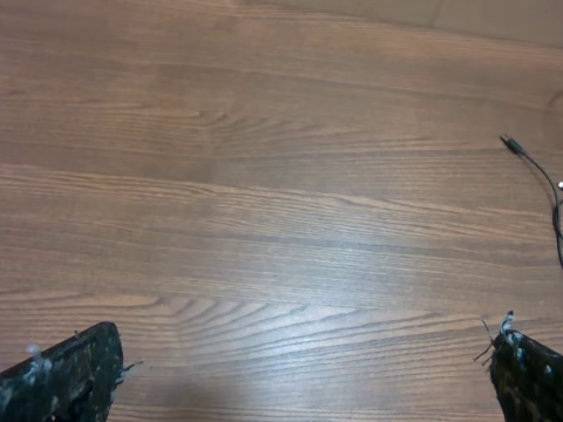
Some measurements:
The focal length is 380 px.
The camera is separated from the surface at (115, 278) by 491 millimeters.
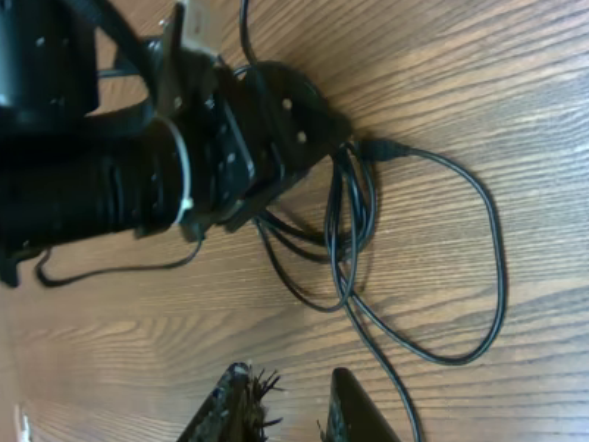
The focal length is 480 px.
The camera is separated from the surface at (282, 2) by 383 millimeters.
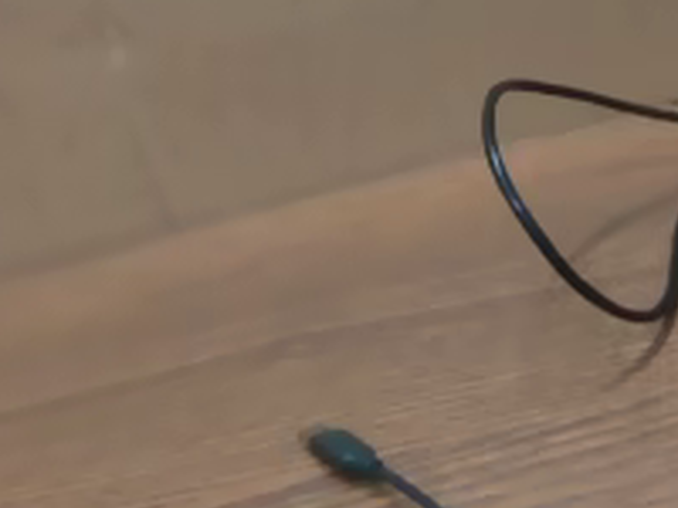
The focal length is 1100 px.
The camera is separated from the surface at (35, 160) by 653 millimeters.
